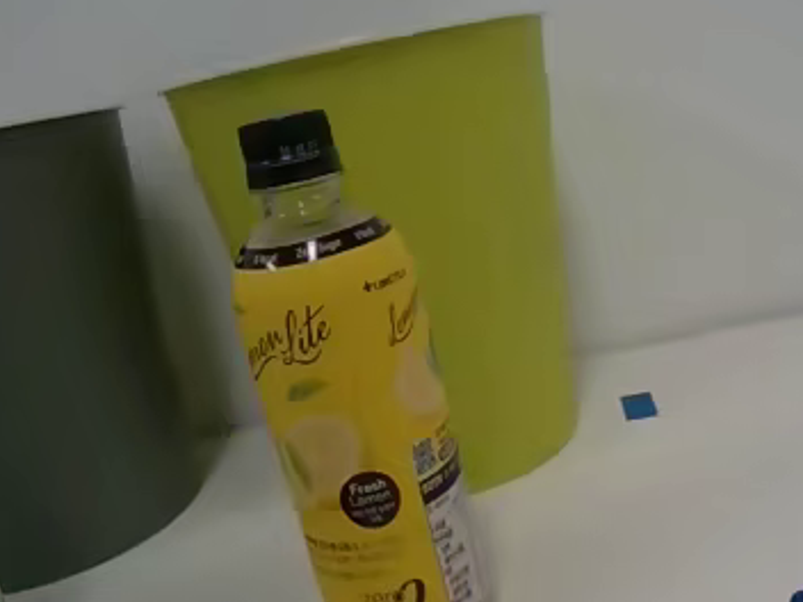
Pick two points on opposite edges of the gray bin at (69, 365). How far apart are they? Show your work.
True span: about 23.8 cm
Edge pixels: (101, 110), (101, 562)
Span in pixels = 562 - 110 = 452 px
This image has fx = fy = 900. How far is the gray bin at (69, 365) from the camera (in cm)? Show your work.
Distance = focal length * true span / span in pixels = 900 * 23.8 / 452 = 47.4 cm
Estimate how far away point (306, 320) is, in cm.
28.2
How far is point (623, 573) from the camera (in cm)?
37.7
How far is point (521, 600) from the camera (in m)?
0.373
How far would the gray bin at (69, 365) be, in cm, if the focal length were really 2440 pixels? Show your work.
Distance = focal length * true span / span in pixels = 2440 * 23.8 / 452 = 128.5 cm
